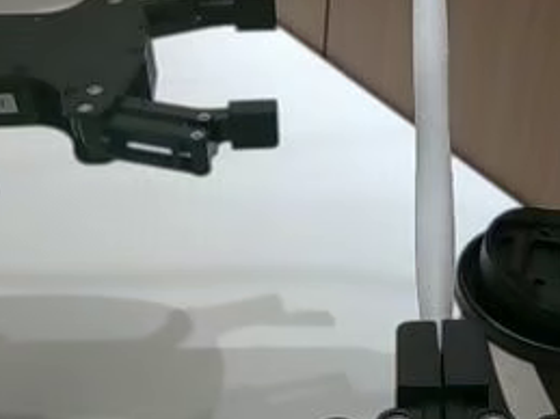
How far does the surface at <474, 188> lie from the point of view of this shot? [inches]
23.1

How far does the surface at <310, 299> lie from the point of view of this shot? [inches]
19.3

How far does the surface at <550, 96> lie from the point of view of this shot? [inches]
20.6

